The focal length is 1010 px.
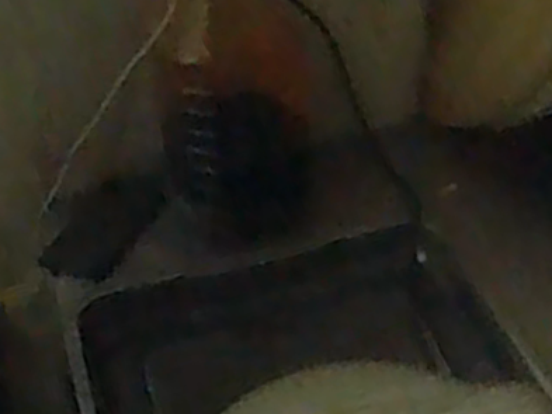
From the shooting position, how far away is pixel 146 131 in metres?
1.08

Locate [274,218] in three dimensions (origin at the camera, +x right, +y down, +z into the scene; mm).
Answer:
(-1, 12, 1101)

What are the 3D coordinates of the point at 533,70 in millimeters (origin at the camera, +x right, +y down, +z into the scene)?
(282, -150, 1091)

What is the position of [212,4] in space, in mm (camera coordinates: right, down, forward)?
(-60, -192, 960)

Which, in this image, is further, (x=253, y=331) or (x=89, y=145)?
(x=89, y=145)

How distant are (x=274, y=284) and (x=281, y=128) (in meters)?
0.18

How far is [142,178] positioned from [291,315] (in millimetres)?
231

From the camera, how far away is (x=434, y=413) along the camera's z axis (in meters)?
0.74

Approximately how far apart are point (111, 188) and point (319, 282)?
0.878 ft

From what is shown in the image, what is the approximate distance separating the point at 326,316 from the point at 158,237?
21.5 cm

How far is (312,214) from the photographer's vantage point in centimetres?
111.5

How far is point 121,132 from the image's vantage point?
3.579ft

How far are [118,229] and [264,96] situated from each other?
0.735ft

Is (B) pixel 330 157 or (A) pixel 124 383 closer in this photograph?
(A) pixel 124 383

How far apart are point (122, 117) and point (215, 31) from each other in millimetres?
165

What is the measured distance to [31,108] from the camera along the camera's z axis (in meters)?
1.16

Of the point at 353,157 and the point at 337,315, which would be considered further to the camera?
the point at 353,157

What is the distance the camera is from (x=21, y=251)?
1.21 meters

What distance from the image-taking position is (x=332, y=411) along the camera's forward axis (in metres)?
0.75

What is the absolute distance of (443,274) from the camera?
1010mm

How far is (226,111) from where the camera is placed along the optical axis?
103.8cm
